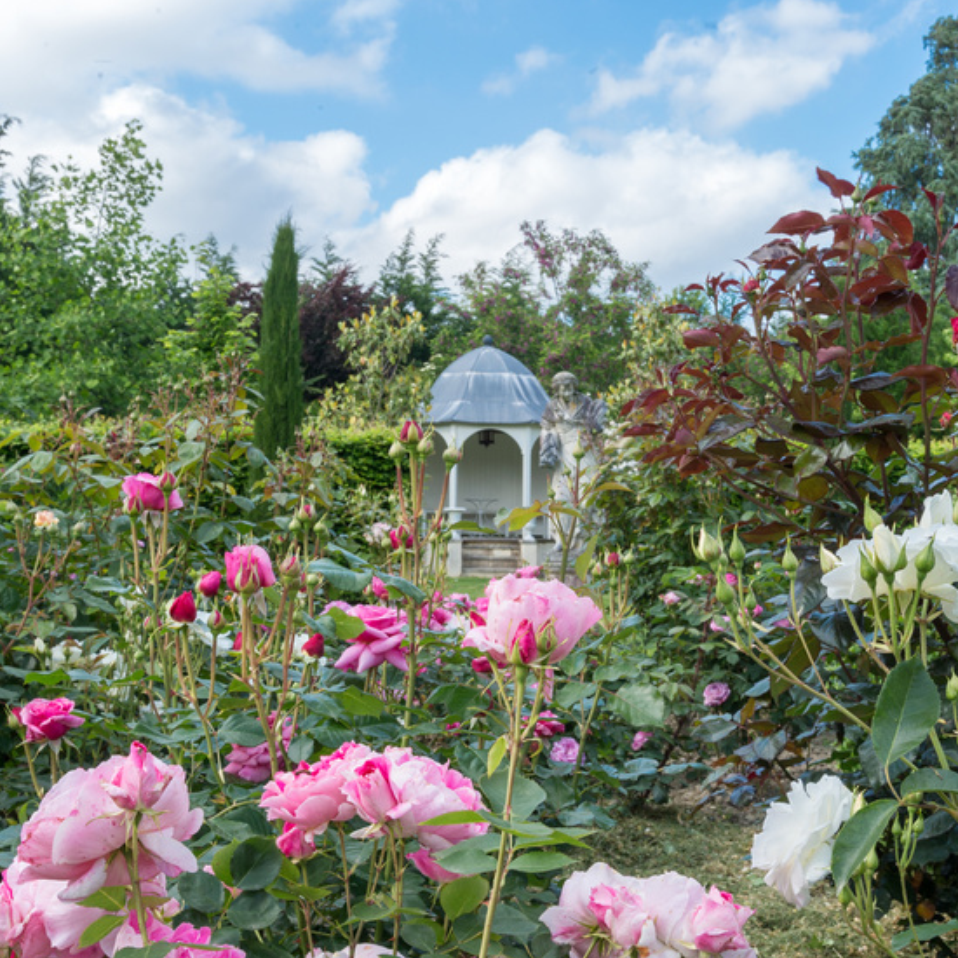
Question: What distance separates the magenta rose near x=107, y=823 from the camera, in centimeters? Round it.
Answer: 73 centimeters

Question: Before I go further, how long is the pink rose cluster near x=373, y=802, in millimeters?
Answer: 162 millimeters

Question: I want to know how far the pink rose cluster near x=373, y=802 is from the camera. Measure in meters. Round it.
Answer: 0.78 meters

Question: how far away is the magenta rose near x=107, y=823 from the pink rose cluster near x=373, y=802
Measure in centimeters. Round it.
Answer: 18 centimeters

